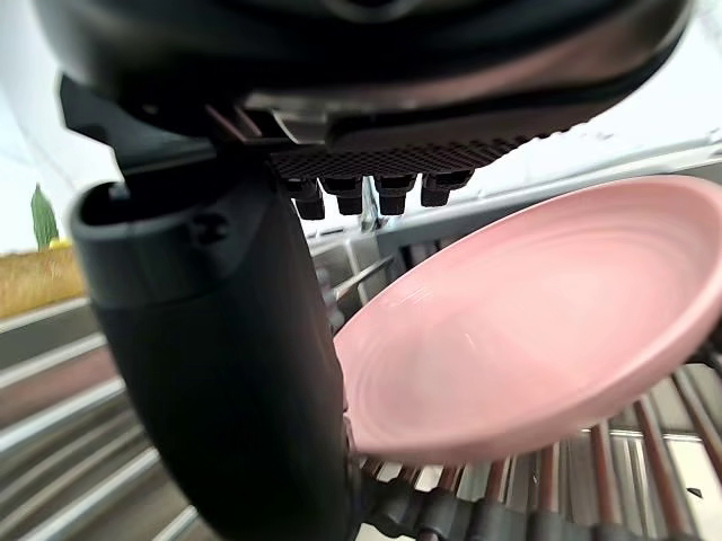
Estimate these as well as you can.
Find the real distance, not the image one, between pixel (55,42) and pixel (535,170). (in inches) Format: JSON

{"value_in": 16.3}

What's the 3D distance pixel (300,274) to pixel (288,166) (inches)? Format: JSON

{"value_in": 1.0}

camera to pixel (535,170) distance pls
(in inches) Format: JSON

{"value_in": 15.0}

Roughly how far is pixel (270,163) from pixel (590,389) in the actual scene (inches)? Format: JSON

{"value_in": 4.1}

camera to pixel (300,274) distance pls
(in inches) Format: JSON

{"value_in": 2.7}

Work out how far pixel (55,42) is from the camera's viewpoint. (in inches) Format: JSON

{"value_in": 1.8}

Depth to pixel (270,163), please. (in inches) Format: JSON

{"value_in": 2.7}

